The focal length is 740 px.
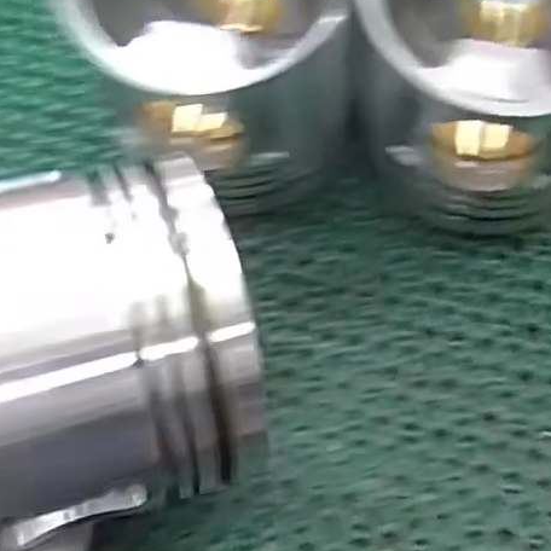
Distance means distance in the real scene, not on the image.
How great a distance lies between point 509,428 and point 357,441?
0.060 m

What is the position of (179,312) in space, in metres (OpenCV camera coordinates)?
(-0.026, 0.010, 0.204)

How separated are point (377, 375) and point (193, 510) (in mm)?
88

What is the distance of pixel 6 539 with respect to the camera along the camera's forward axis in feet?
0.691

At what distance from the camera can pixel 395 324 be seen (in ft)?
1.017

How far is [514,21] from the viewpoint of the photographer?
0.312 metres

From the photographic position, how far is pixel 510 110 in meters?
0.253

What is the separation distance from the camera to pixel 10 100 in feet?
1.259

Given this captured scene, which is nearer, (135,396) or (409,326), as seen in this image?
(135,396)

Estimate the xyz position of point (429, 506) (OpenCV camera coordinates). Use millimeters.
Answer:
(59, 88, 278)

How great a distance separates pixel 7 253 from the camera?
0.206m

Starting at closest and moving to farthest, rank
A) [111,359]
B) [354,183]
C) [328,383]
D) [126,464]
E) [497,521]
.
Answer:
[111,359] < [126,464] < [497,521] < [328,383] < [354,183]

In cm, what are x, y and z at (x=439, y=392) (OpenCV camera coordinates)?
(6.6, 4.7, 29.6)

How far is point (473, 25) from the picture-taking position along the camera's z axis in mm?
311

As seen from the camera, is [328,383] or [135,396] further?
[328,383]

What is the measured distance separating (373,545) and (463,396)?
0.222ft

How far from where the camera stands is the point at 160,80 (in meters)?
0.269

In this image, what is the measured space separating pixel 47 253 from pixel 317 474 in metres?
0.139

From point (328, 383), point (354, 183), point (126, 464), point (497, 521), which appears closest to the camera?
point (126, 464)

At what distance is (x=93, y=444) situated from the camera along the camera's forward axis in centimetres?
22.1

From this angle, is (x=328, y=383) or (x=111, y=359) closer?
(x=111, y=359)

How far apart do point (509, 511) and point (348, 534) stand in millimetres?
61

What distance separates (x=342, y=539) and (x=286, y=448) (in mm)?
40
